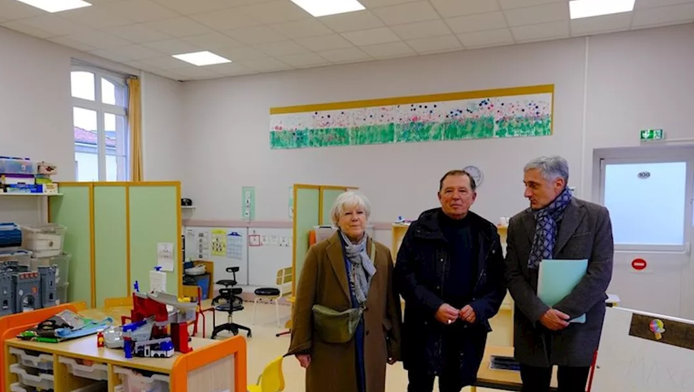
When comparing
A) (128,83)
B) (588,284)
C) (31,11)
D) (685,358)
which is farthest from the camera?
(128,83)

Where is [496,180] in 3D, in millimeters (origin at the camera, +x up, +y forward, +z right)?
(182, 6216, 1813)

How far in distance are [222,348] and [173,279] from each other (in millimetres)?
2272

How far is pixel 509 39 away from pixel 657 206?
98.4 inches

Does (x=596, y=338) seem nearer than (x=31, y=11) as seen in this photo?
Yes

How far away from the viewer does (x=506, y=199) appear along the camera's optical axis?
6167mm

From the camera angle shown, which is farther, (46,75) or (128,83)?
(128,83)

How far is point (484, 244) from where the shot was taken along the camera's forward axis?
2392 millimetres

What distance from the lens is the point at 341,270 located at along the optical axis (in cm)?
236

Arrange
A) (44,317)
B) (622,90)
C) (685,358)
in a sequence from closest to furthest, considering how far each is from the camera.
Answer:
(685,358) → (44,317) → (622,90)

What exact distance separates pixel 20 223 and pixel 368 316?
4694 mm

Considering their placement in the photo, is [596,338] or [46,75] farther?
[46,75]

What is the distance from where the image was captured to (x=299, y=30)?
553 cm

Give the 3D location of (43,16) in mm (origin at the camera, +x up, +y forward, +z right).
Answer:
(1802, 4962, -3048)

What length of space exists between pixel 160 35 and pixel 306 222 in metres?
2.68

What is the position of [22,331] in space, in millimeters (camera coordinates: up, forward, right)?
(-694, 2480, -1661)

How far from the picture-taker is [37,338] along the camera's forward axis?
236 centimetres

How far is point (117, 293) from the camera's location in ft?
15.2

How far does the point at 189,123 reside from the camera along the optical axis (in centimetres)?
795

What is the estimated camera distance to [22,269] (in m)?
2.81

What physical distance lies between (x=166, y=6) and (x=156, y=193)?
184cm

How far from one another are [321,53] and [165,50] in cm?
194

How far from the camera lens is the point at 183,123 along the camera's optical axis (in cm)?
797
